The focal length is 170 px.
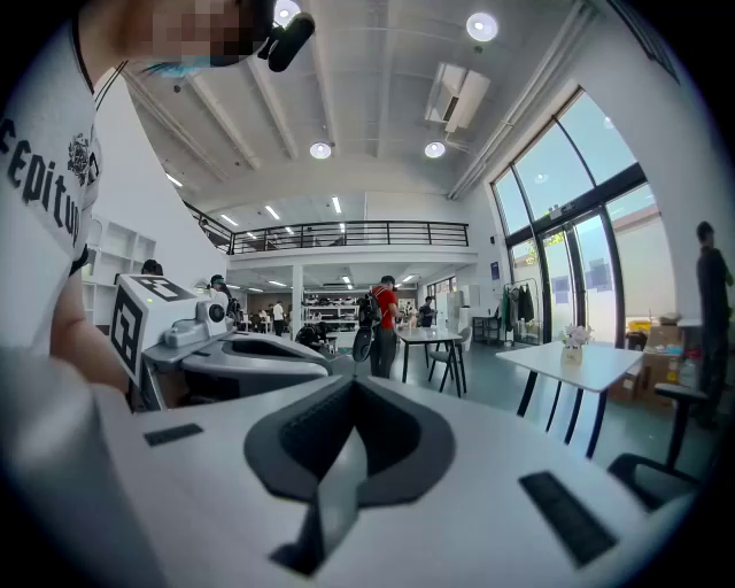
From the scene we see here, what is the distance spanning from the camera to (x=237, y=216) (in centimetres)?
479.8

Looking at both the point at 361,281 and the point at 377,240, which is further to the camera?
the point at 361,281

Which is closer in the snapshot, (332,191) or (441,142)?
(441,142)

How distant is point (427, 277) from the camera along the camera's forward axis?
5.828 metres

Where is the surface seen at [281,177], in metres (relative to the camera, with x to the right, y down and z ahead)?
(-2.204, -3.356, 4.249)

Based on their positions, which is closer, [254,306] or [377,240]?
[377,240]

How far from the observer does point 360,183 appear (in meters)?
4.344

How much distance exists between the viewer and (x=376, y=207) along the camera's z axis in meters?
4.675

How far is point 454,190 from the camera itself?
4.171 metres

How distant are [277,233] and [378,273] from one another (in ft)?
10.853

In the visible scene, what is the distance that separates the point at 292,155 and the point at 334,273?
143.66 inches

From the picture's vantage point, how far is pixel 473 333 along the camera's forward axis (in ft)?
13.568

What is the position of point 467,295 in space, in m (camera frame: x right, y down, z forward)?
(3.059, 0.075, 4.357)

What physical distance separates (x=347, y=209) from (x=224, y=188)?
4.068m

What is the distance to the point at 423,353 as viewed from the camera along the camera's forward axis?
11.168 feet

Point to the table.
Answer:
(579, 362)

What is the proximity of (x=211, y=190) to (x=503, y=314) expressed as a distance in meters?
8.978

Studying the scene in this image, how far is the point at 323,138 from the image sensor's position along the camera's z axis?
361.9cm
